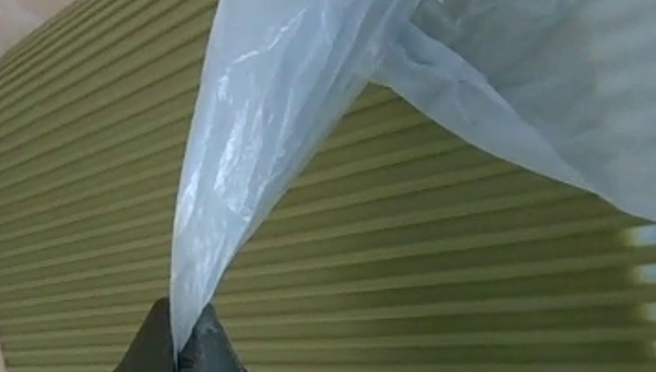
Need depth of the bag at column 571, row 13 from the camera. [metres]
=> 0.130 metres
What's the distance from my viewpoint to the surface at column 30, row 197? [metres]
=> 0.223 metres
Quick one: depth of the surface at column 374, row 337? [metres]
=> 0.157 metres
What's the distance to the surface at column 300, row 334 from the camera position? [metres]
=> 0.170 metres
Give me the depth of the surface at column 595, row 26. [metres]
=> 0.128 metres
